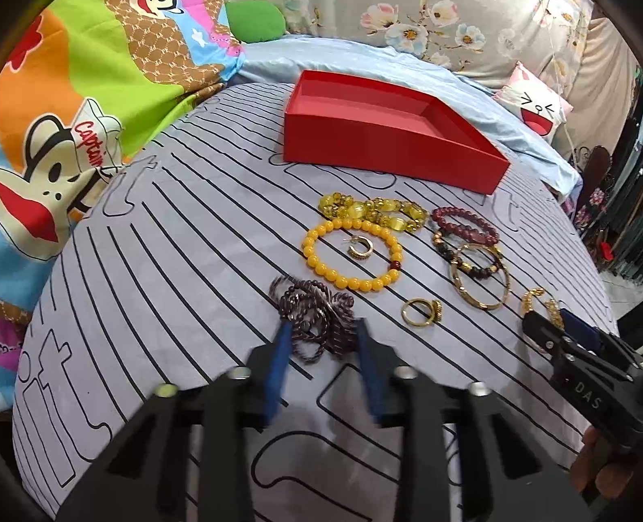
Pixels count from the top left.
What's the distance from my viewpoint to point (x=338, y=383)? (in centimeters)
I'd estimate 11.3 centimeters.
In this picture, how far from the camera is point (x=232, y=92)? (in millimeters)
It's about 348 millimeters away.
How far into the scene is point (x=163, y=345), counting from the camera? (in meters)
0.109 meters, roughly.
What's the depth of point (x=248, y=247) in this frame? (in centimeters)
Roughly 15.5 centimeters.
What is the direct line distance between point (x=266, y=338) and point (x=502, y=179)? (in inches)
It's about 14.6 inches.
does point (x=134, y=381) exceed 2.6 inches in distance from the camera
yes
